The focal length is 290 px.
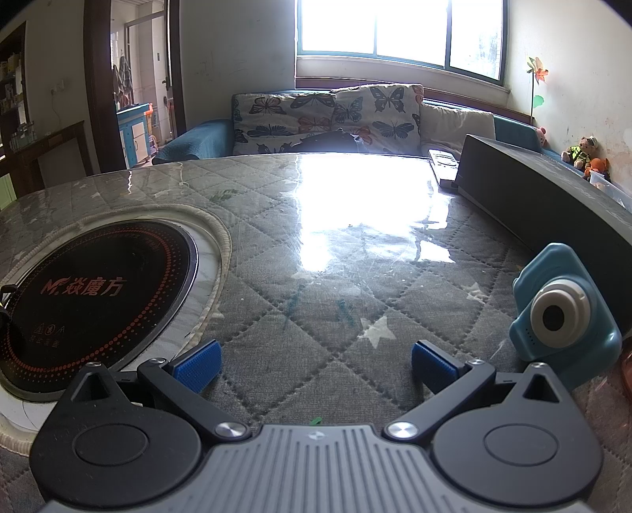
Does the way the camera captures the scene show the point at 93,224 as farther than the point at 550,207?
Yes

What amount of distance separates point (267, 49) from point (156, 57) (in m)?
3.050

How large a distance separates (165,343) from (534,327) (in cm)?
22.6

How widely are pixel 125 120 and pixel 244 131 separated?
6.312 feet

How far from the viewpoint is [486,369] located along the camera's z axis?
8.2 cm

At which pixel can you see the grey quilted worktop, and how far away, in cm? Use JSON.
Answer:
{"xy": [355, 221], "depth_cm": 29.7}

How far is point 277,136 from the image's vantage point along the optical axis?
5.426 feet

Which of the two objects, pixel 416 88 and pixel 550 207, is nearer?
pixel 550 207

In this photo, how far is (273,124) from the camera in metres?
1.638

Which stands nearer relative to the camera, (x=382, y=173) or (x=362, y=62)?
(x=382, y=173)

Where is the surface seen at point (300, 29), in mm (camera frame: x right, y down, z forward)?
(-137, -2317, 2074)

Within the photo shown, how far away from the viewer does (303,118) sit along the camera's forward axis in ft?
5.341

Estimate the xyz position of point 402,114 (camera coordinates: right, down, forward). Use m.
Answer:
(0.568, -1.038, 1.655)

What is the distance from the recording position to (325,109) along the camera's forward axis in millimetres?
1612

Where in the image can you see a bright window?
(398, 29)

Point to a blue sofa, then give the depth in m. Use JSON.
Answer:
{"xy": [193, 138], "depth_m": 1.275}

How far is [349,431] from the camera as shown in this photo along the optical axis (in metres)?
0.058

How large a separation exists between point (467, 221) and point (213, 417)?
331 millimetres

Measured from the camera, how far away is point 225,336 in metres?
0.177

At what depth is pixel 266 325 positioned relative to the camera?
185 mm
